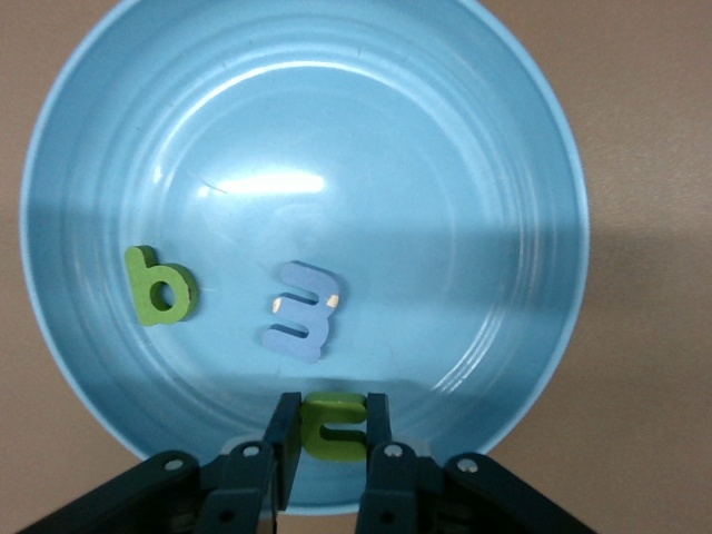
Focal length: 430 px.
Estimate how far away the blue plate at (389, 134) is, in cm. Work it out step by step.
Actual size ≈ 19.8 cm
Edges: (20, 231), (589, 231)
Size in the image = 589 − 20 = 569 px
Depth = focal length × actual size ÷ size in the image = 430 × 19.8 ÷ 569 = 15.0 cm
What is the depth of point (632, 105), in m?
0.16
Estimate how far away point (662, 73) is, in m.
0.16
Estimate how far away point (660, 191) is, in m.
0.17
